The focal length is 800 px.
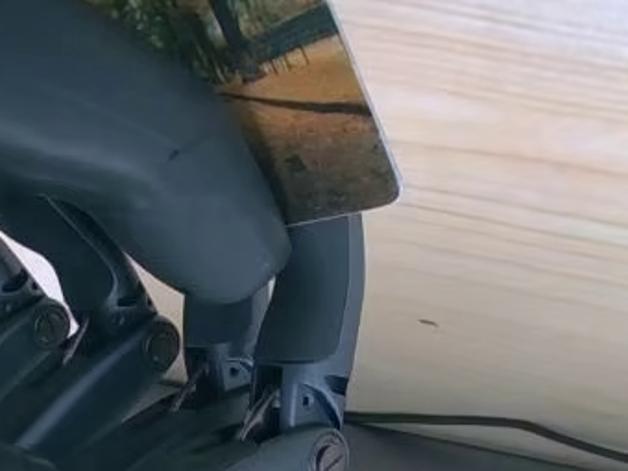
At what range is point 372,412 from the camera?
0.383 meters

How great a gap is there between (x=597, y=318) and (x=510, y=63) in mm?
120

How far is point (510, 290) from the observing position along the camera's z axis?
28.0cm

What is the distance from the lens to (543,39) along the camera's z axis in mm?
195

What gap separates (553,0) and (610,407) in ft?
0.676

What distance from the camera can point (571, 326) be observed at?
0.956 ft

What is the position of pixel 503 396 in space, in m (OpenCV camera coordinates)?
(0.082, 0.070, 0.344)

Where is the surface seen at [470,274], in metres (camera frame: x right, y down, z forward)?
(0.054, 0.014, 0.277)

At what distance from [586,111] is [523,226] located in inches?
1.97

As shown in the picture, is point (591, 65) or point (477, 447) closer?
point (591, 65)

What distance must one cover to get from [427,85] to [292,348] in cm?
10.4

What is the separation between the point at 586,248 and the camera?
0.254 metres

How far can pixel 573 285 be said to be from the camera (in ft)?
0.888

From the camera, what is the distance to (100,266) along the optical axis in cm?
15.4

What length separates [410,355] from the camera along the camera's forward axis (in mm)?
332

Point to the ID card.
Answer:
(276,56)
